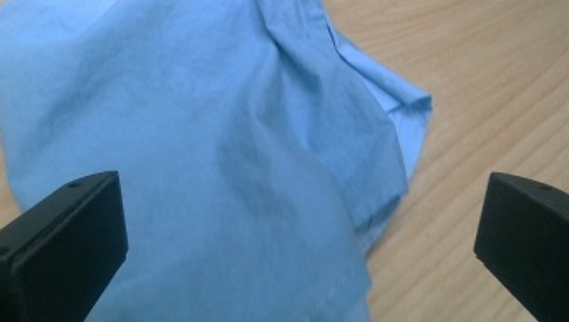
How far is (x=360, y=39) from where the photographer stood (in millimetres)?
246

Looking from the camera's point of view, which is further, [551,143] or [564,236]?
[551,143]

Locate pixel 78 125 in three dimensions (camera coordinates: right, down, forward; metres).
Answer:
(-0.095, -0.016, 0.161)

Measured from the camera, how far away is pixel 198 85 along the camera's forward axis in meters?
0.182

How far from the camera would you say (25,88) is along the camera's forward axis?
0.160 m

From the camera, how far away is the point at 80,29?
17.6 centimetres

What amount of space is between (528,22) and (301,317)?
271 mm

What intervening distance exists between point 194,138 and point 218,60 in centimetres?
5.1

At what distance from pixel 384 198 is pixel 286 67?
0.284ft

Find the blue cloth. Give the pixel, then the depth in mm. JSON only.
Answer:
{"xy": [233, 158], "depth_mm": 160}

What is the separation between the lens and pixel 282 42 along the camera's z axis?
201mm

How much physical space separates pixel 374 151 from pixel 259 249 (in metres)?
0.074

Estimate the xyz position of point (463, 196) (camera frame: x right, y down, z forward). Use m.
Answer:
(0.093, 0.019, 0.192)

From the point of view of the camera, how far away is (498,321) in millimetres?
162

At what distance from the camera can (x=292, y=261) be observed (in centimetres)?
14.0

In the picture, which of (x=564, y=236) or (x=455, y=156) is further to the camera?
(x=455, y=156)

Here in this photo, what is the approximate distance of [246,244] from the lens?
0.473 ft

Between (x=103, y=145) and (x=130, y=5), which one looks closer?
(x=103, y=145)
